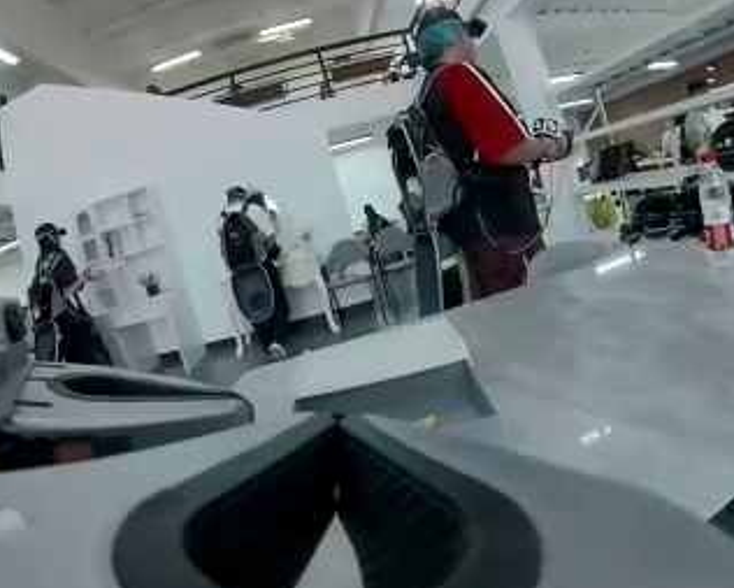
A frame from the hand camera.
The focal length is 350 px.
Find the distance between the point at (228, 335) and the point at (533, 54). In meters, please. ~4.11 m
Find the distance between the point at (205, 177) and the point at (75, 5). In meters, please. ~4.63 m
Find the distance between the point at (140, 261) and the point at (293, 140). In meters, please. ~2.11 m
